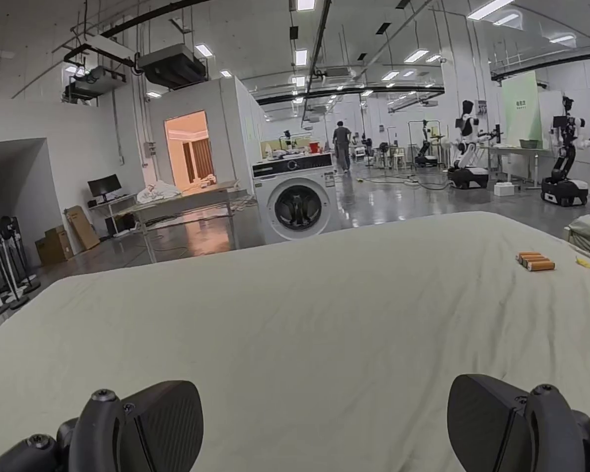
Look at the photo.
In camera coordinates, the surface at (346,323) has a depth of 0.48 meters.
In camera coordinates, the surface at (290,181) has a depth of 2.01 meters.
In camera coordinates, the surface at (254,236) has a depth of 3.40 meters.
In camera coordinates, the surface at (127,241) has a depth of 4.65 meters.
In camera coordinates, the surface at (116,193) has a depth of 5.54 meters.
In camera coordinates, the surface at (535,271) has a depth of 0.49 meters.
